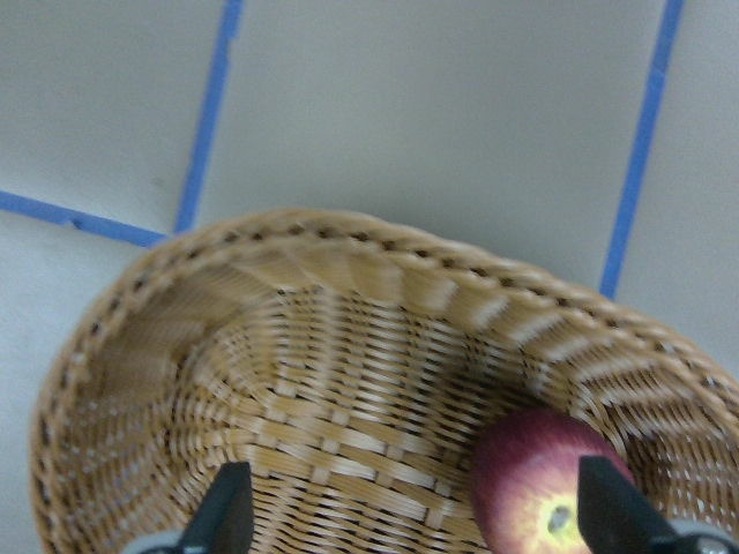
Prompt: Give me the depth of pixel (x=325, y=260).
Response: Its depth is about 23.9 cm.

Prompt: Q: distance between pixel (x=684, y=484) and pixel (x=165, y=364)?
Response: I get 26.4 cm.

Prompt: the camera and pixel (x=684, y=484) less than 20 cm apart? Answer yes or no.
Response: no

